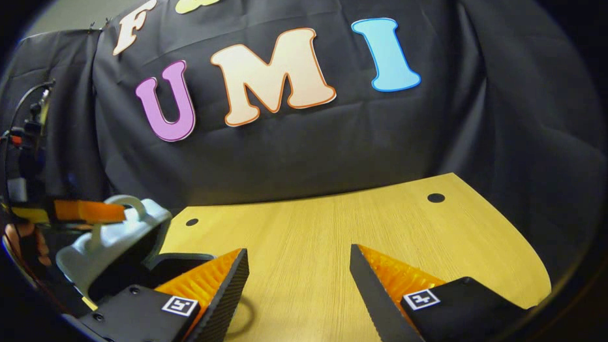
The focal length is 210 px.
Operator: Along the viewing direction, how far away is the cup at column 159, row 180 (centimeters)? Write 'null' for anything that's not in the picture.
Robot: null
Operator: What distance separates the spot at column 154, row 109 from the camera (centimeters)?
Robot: around 62 cm
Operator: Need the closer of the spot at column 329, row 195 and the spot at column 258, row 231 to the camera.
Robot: the spot at column 258, row 231
